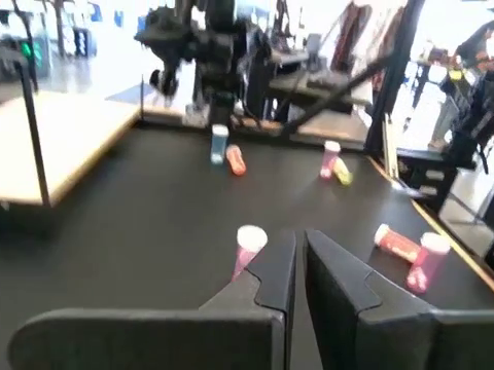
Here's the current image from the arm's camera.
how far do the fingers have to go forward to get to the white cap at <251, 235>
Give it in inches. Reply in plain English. 6.8 inches in the pointing direction.
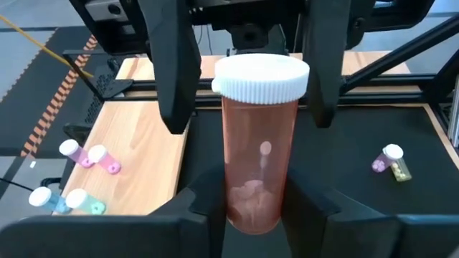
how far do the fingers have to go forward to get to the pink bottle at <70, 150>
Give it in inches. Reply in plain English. 9.5 inches in the pointing direction.
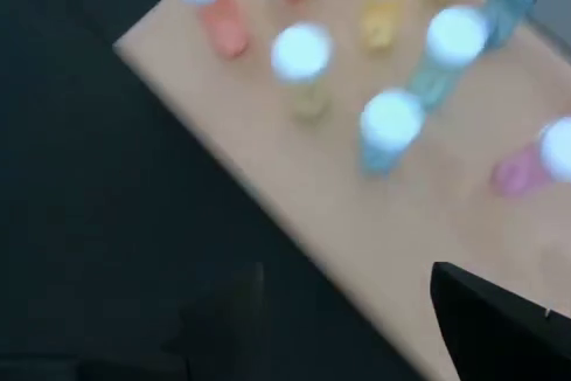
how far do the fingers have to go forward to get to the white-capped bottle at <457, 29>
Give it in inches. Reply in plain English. 3.7 inches in the pointing direction.
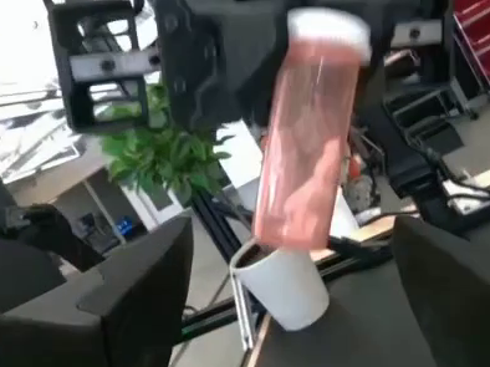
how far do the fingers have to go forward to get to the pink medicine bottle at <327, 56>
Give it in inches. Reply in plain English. 0.7 inches in the pointing direction.
